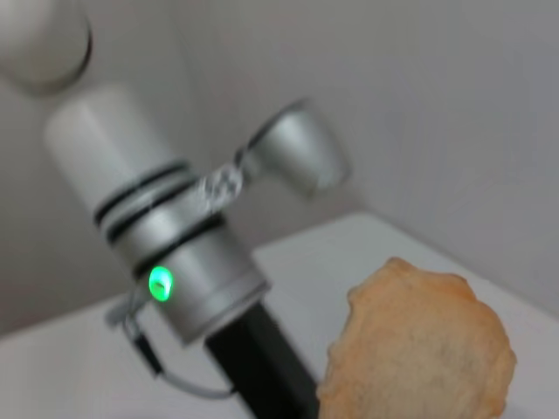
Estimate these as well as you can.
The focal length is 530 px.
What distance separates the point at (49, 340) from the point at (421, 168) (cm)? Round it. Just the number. 49
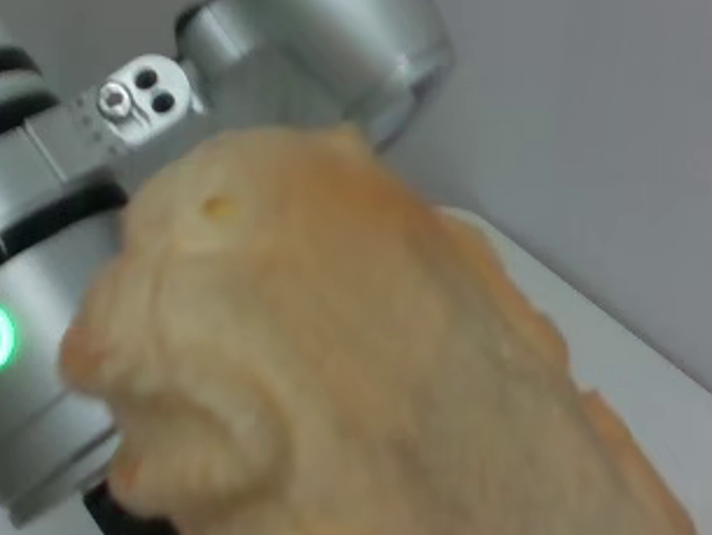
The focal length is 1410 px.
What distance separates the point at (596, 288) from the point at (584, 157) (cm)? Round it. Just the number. 7
